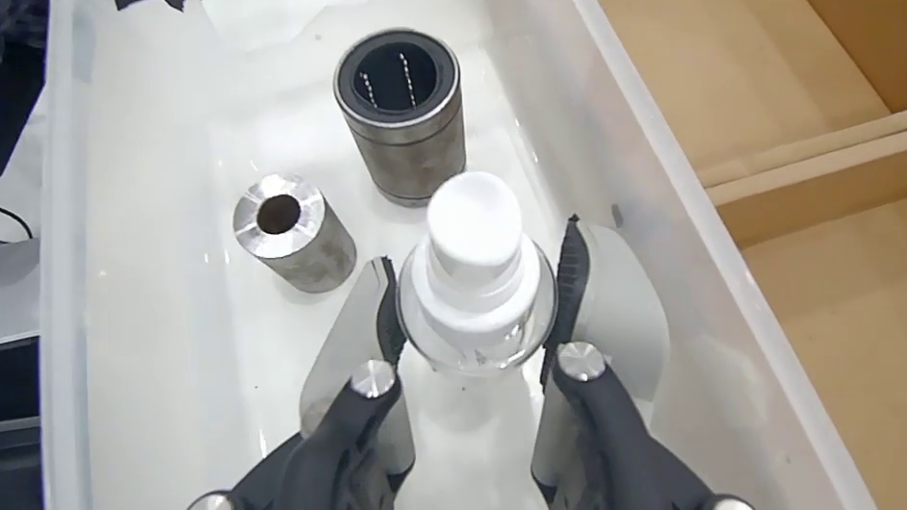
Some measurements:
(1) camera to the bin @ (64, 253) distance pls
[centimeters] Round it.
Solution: roughly 14 cm
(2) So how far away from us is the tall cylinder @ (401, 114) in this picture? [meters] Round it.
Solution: roughly 0.18 m
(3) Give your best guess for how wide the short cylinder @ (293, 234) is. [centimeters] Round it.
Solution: roughly 3 cm
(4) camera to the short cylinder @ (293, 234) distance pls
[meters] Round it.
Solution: roughly 0.18 m
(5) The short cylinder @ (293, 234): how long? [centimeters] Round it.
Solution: roughly 6 cm
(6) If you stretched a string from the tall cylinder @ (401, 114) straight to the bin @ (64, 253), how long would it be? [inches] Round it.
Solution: roughly 5 in
